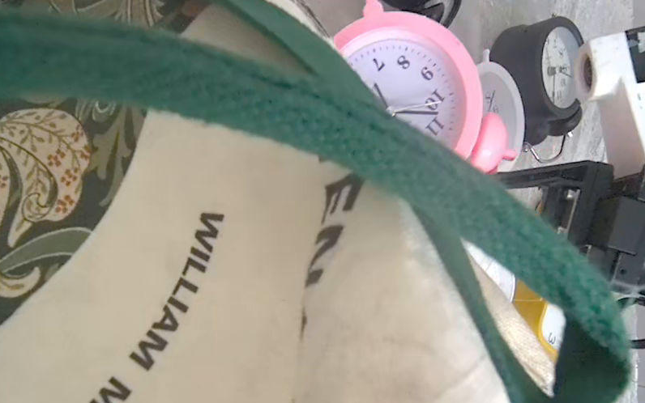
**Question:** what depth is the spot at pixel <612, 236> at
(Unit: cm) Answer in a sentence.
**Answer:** From where the picture was taken, the spot at pixel <612, 236> is about 29.0 cm away.

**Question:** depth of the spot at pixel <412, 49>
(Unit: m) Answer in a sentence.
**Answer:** The spot at pixel <412, 49> appears at a camera distance of 0.375 m.

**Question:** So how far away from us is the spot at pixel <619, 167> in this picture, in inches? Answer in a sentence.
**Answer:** The distance from the camera to the spot at pixel <619, 167> is 13.0 in.

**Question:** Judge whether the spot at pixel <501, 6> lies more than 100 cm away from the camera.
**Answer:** no

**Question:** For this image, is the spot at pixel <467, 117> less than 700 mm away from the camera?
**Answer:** yes

